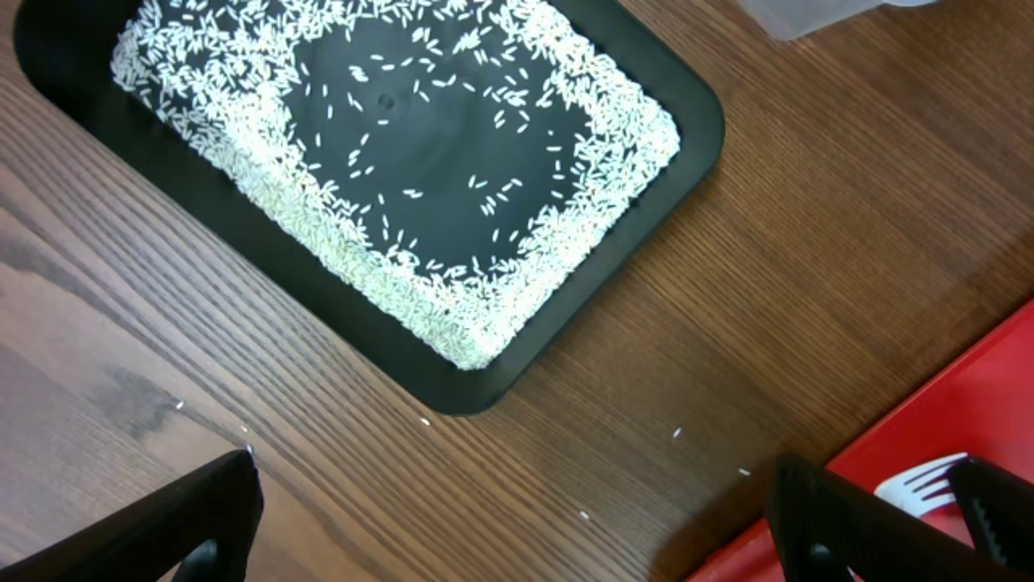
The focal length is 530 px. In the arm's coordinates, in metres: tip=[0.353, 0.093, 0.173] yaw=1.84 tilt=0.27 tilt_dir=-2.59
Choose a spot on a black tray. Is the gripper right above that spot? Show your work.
Black tray: at (67, 29)
Where the gripper would land: (544, 291)
Gap right in the picture ≈ -0.222 m
Gap up in the picture ≈ 0.124 m
Picture right, in the arm's axes = (cos(yaw), sin(yaw)) = (cos(1.84), sin(1.84)) = (-0.266, 0.964)
Picture up, in the arm's axes = (-sin(yaw), cos(yaw)) = (-0.964, -0.266)
Move = gap right × picture right + gap up × picture up = -0.222 × (-0.266, 0.964) + 0.124 × (-0.964, -0.266) = (-0.060, -0.247) m
New position = tip + move = (0.353, 0.093) + (-0.060, -0.247) = (0.293, -0.154) m
Distance to move = √((-0.060)² + (-0.247)²) = 0.254 m
Lined up (within 0.02 m)? 0.254 ≥ 0.02, so no
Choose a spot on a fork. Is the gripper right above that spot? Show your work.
Fork: at (913, 492)
Where the gripper would land: (544, 291)
Gap right in the picture ≈ 0.199 m
Gap up in the picture ≈ -0.104 m
Picture right, in the arm's axes = (cos(yaw), sin(yaw)) = (cos(1.84), sin(1.84)) = (-0.266, 0.964)
Picture up, in the arm's axes = (-sin(yaw), cos(yaw)) = (-0.964, -0.266)
Move = gap right × picture right + gap up × picture up = 0.199 × (-0.266, 0.964) + (-0.104) × (-0.964, -0.266) = (0.047, 0.220) m
New position = tip + move = (0.353, 0.093) + (0.047, 0.220) = (0.400, 0.313) m
Distance to move = √(0.047² + 0.220²) = 0.225 m
Lined up (within 0.02 m)? 0.225 ≥ 0.02, so no
